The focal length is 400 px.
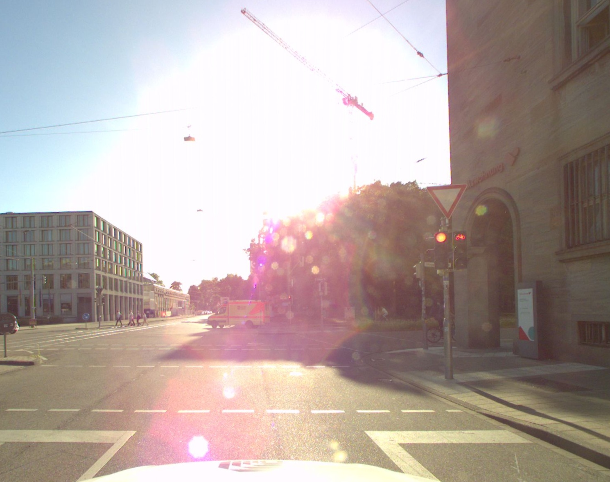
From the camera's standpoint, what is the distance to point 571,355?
9945 mm

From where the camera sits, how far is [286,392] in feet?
24.2

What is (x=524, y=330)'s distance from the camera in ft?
36.1

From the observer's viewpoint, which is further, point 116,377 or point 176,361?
point 176,361

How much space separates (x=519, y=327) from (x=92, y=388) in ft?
35.2

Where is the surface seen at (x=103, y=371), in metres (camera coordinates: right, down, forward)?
(-5.26, 3.28, 9.31)

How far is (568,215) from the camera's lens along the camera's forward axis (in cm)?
1048

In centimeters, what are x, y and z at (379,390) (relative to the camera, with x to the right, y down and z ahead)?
(148, 299, 802)

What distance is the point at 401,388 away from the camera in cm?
797

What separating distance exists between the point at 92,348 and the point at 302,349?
8805 mm

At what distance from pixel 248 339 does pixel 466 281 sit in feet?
35.7

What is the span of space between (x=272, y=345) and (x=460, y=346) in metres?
7.44

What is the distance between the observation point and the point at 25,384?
740cm

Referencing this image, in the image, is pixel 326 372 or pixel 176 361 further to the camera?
pixel 176 361

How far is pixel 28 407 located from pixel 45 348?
1231 cm

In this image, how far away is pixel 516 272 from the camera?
473 inches

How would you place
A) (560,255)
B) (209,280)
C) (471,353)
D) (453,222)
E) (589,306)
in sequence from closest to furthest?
(589,306)
(560,255)
(471,353)
(453,222)
(209,280)

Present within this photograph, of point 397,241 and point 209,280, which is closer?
point 397,241

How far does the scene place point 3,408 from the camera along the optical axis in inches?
216

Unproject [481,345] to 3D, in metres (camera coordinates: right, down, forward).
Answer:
(5.89, 3.57, 14.20)

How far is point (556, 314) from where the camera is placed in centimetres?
1053

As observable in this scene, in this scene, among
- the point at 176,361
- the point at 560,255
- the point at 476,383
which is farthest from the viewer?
the point at 176,361

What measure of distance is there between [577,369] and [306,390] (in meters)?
5.72
